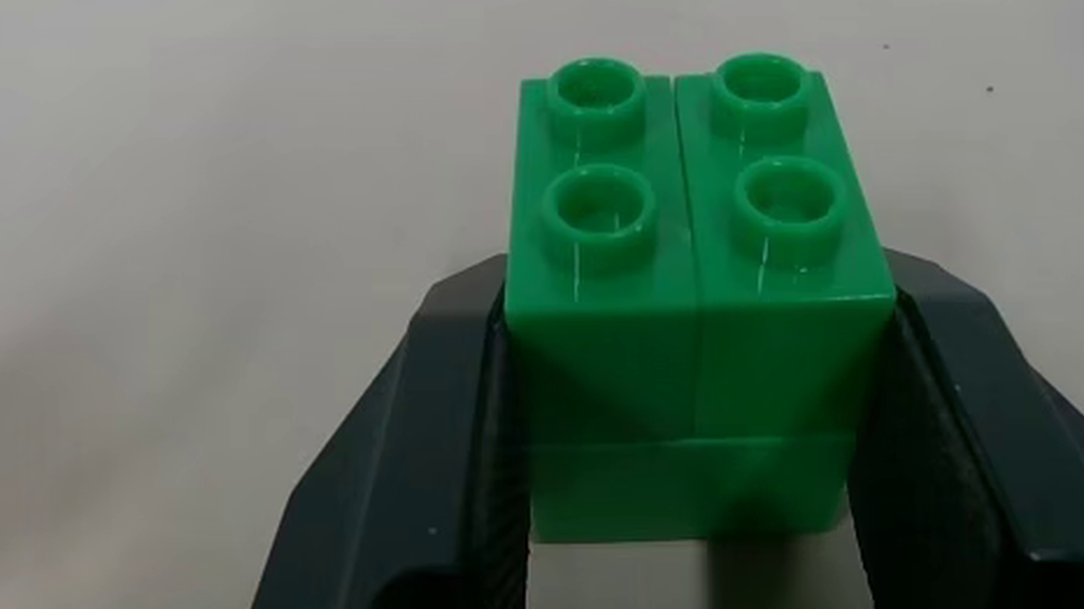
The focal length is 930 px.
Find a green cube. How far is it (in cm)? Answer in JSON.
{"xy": [682, 275], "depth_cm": 7.6}
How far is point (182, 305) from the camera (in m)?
0.124
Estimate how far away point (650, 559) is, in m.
0.092
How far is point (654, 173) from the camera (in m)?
0.086
